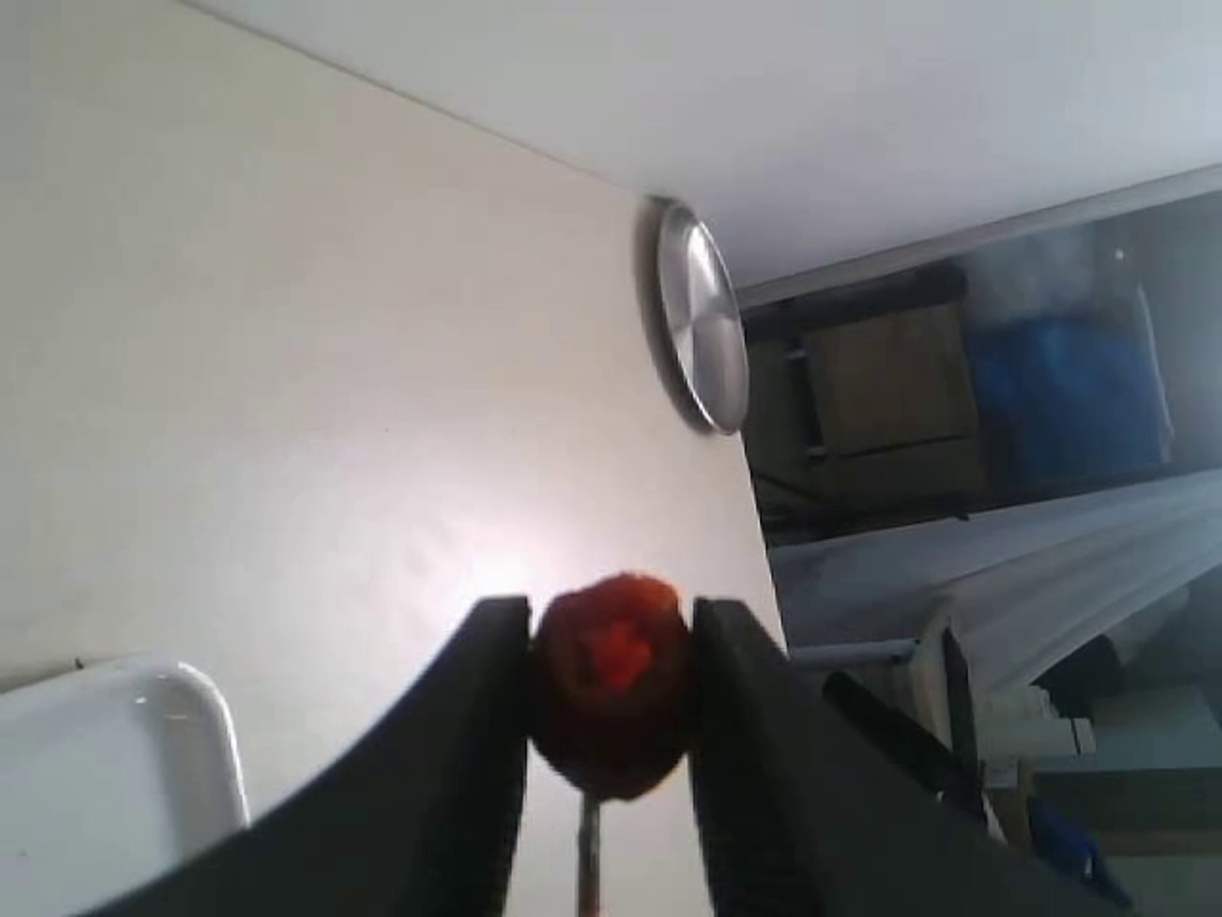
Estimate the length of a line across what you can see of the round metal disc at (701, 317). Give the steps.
Real size ≈ 20.6 cm
Endpoints: (679, 204), (725, 432)
Apparent size = √((725 - 679)² + (432 - 204)²) = 233 px
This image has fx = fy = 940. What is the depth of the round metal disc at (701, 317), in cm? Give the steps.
Depth = focal length × real size / apparent size = 940 × 20.6 / 233 = 83.1 cm
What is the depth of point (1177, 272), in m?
3.329
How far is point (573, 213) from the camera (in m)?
0.646
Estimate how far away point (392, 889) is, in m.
0.060
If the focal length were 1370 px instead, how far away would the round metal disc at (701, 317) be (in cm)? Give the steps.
Depth = focal length × real size / apparent size = 1370 × 20.6 / 233 = 121.1 cm
